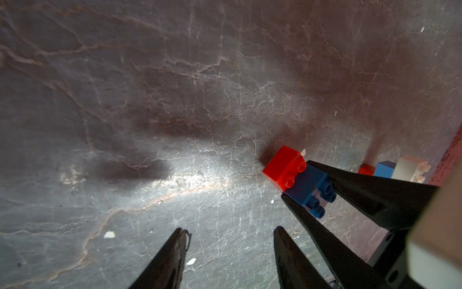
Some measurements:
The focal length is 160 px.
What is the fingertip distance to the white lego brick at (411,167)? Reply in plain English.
Distance is 25.9 cm.

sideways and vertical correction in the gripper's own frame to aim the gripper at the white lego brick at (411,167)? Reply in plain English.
Move 23.3 cm to the right and 3.0 cm down.

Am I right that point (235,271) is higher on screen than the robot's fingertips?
No.

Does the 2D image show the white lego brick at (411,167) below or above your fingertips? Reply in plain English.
The white lego brick at (411,167) appears above the fingertips in the 2D image.

